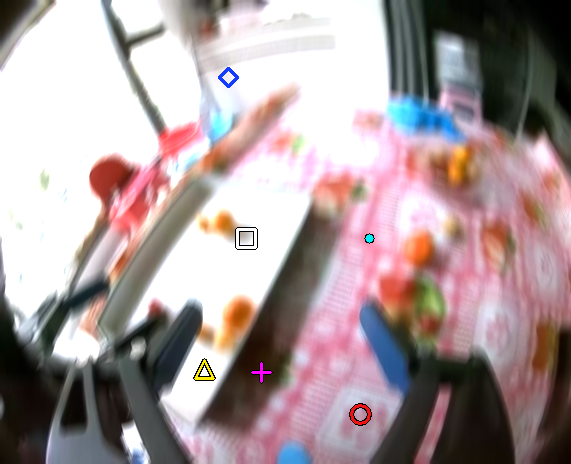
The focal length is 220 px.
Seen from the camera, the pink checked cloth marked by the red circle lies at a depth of 14.4 cm.
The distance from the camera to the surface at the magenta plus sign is 18.8 cm.
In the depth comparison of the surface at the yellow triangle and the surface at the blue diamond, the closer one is the surface at the yellow triangle.
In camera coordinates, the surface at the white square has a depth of 27.8 cm.
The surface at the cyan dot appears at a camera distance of 24.3 cm.
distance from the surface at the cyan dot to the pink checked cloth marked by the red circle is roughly 19.1 cm
